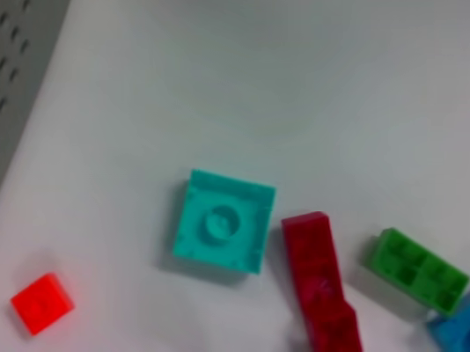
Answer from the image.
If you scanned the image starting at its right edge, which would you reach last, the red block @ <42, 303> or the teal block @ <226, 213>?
the red block

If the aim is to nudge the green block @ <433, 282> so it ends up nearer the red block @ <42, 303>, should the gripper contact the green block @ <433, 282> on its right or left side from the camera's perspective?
right

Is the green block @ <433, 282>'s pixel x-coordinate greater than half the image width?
yes

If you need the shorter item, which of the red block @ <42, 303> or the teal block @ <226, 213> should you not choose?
the teal block

